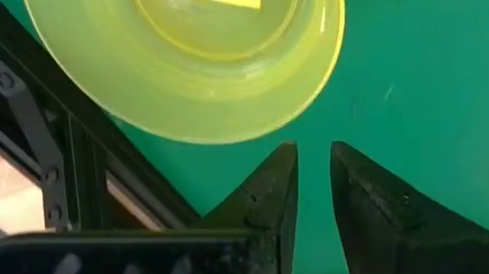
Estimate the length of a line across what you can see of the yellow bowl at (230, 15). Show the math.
Actual size: about 13.4 cm
Edges: (31, 15), (344, 15)
Apparent size = 344 - 31 = 313 px
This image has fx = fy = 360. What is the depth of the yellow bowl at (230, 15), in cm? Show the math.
Depth = focal length * actual size / apparent size = 360 * 13.4 / 313 = 15.4 cm
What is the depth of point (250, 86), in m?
0.18
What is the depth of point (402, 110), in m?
0.22
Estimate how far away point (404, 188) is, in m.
0.07
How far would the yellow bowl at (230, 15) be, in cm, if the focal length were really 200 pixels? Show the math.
Depth = focal length * actual size / apparent size = 200 * 13.4 / 313 = 8.6 cm
